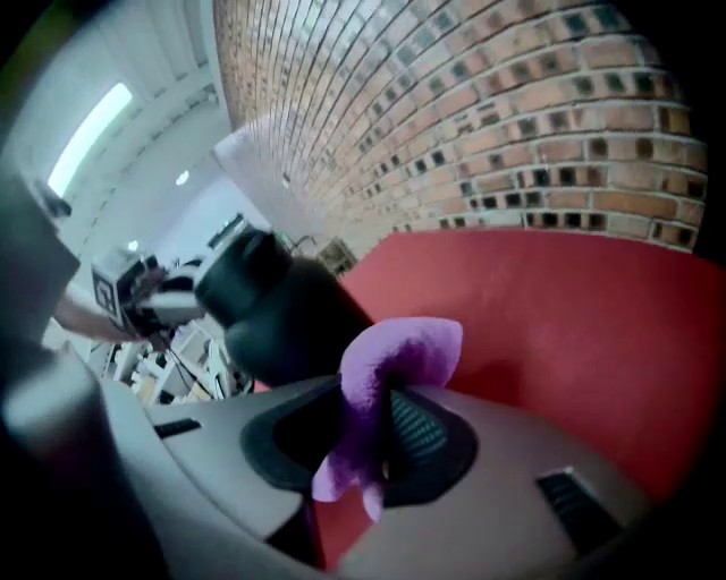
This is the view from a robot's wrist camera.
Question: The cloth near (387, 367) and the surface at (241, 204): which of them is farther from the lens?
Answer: The surface at (241, 204).

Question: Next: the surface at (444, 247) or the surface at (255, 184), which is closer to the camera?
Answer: The surface at (444, 247).

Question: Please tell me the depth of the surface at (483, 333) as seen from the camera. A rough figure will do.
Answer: 17 centimeters.

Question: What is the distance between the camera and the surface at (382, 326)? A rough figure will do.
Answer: 11 centimeters.

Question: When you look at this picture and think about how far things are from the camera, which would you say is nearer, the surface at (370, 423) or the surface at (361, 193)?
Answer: The surface at (370, 423).

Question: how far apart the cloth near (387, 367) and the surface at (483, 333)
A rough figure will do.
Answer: 14 centimeters.

